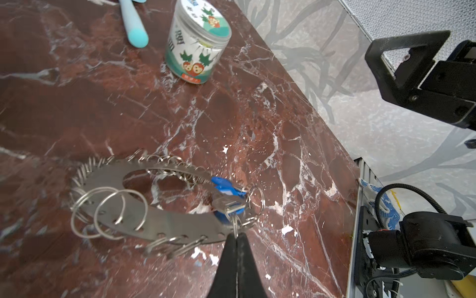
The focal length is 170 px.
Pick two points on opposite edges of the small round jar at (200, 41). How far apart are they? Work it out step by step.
Actual size ≈ 8.3 cm
Edges: (169, 35), (225, 47)
Apparent size = √((225 − 169)² + (47 − 35)²) = 57 px
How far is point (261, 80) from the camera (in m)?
0.43
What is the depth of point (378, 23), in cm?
43.1
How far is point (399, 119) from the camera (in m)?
0.49
